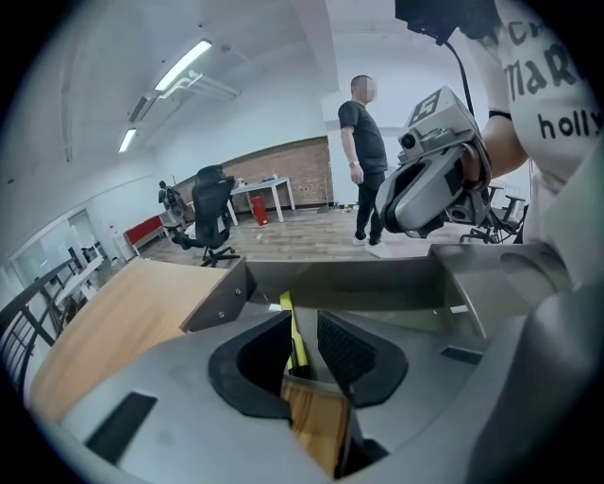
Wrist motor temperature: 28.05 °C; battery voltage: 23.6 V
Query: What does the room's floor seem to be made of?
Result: Wood or wood-look planks
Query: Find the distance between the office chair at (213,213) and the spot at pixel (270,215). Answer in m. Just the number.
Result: 1.98
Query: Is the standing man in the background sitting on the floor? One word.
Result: No
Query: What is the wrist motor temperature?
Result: 28.05 °C
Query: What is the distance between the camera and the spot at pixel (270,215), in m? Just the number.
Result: 3.12
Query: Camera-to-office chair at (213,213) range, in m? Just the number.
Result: 1.16
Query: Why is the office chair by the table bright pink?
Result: The office chair by the table is black, not bright pink.
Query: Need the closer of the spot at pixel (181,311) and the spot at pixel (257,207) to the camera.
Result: spot at pixel (181,311)
